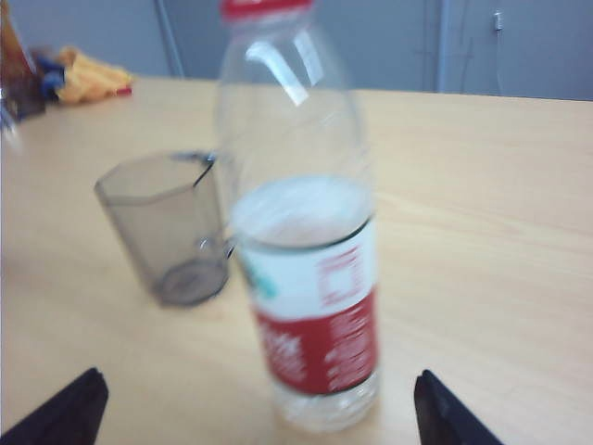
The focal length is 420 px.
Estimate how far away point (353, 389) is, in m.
0.215
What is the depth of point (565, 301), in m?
0.292
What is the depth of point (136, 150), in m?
0.640
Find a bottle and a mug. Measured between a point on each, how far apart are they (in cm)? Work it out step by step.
Bottle: at (300, 232), depth ≈ 16.3 cm
Mug: at (171, 226), depth ≈ 28.3 cm
Offset in the image plane ≈ 8.7 cm
Depth offset = 28.3 − 16.3 = 12.0 cm
Straight-line distance = √(offset in the image plane² + depth offset²) = √(8.7² + 12.0²) = 14.8 cm
